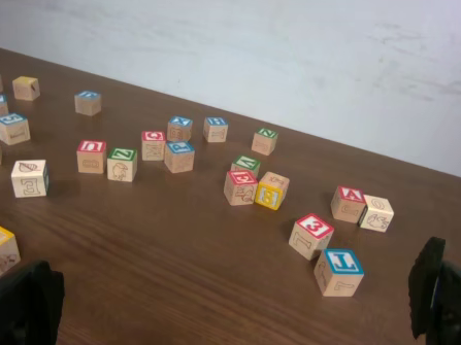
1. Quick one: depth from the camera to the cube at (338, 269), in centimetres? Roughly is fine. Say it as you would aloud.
Thirty centimetres
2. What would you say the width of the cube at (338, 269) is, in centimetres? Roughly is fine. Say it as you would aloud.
Four centimetres
